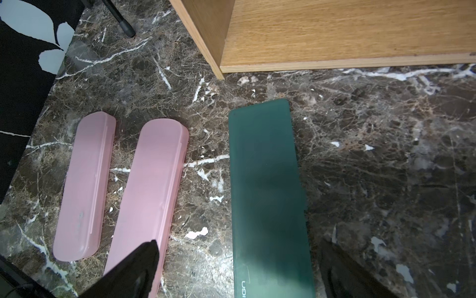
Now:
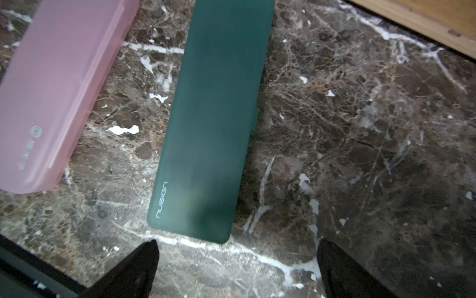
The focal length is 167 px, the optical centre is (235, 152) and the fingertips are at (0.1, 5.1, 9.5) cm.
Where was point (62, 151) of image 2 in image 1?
[158, 266]
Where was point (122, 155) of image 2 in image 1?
[200, 257]
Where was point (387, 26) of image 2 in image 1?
[399, 69]
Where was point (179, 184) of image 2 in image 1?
[255, 280]
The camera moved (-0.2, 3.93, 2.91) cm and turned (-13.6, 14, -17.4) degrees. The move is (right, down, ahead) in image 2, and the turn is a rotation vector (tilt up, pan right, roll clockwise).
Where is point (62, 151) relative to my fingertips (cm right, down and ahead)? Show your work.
Same point in image 1: (158, 266)
Lens distortion: small, but non-square pixels can throw off triangulation
Depth by eye ≈ 15.2 cm
Right of the camera = (x − centre x) × depth / focal length = (62 − 235) × 15.2 / 167 = -15.7 cm
Down from the camera = (y − centre y) × depth / focal length = (151 − 152) × 15.2 / 167 = -0.1 cm
Offset = (right, down, depth) − fingertips = (-15.7, -0.1, 15.2) − (0.1, 5.1, 9.5) = (-15.8, -5.2, 5.7) cm
Is that point where the fingertips would close? no
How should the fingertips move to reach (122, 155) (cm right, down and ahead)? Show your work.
Same point in image 1: (200, 257)
Lens distortion: small, but non-square pixels can throw off triangulation
Depth by eye ≈ 16.4 cm
Right of the camera = (x − centre x) × depth / focal length = (122 − 235) × 16.4 / 167 = -11.1 cm
Down from the camera = (y − centre y) × depth / focal length = (155 − 152) × 16.4 / 167 = 0.3 cm
Offset = (right, down, depth) − fingertips = (-11.1, 0.3, 16.4) − (0.1, 5.1, 9.5) = (-11.2, -4.8, 6.9) cm
Is that point where the fingertips would close? no
